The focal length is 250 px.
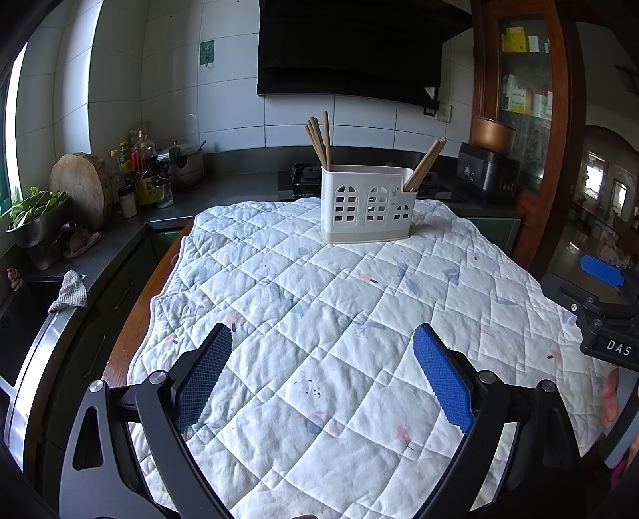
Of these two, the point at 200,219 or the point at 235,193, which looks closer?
the point at 200,219

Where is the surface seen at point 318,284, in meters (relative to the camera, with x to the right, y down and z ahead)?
(-0.006, 0.040, 0.374)

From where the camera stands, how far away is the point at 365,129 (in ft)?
3.626

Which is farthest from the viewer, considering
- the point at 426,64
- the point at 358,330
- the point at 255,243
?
the point at 426,64

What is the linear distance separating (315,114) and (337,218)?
837 mm

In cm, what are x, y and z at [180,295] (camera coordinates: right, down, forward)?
(-21.9, 5.7, 33.5)

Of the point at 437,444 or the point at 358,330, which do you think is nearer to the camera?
the point at 437,444

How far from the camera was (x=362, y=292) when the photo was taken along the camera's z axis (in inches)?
14.25

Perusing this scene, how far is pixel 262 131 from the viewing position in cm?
103.7

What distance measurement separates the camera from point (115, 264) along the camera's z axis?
464mm

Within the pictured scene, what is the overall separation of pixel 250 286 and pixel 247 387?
0.172m

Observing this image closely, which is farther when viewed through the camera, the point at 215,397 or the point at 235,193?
the point at 235,193

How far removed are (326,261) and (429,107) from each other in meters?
1.110

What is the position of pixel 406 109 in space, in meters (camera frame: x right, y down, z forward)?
(0.442, -0.777, 1.065)

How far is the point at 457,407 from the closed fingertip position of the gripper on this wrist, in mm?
83

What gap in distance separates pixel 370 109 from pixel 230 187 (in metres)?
0.770

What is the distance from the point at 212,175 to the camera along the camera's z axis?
106.8 cm

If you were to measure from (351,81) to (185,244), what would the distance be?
0.995 meters

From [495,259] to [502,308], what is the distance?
176 mm

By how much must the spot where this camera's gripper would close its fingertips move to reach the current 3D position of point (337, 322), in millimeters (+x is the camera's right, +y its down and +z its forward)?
(20, 47, 178)

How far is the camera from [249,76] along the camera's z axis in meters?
0.873

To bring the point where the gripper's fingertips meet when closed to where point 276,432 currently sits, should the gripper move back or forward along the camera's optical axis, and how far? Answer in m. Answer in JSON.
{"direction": "forward", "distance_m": 0.053}

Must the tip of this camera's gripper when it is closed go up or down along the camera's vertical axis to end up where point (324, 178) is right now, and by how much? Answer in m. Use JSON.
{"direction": "up", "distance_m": 0.181}

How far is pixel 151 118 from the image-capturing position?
858 mm

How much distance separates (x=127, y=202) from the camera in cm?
64.7

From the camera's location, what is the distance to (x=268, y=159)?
1.089 meters

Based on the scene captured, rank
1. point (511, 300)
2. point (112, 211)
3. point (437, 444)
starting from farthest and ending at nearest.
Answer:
point (112, 211), point (511, 300), point (437, 444)
